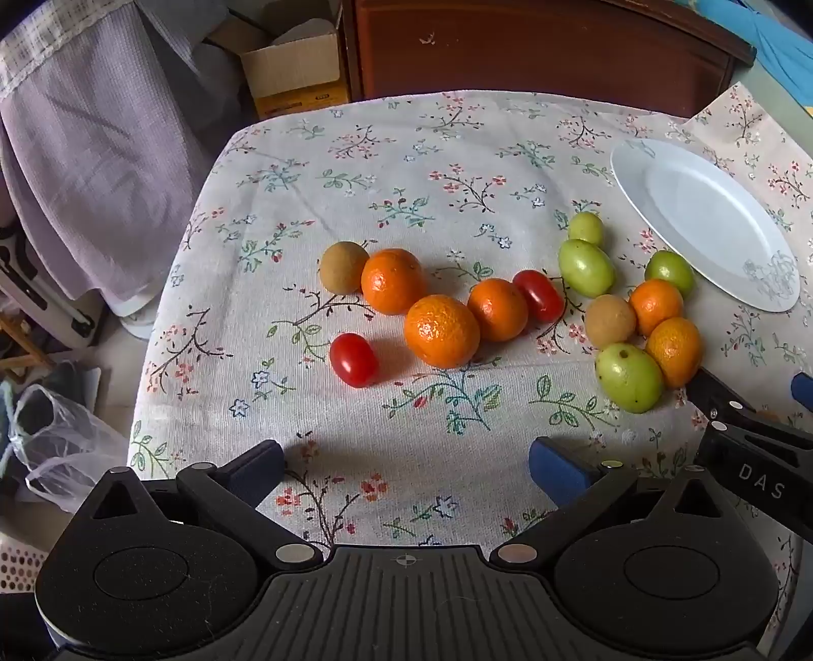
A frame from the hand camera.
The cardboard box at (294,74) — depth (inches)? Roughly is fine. Around 14 in.
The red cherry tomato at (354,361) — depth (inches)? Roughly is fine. Around 6 in.
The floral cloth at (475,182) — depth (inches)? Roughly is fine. Around 10 in.
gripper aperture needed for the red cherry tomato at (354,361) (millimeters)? Looks like 19 mm.
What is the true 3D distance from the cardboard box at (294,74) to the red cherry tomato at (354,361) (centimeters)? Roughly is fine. Somewhere around 42 cm.
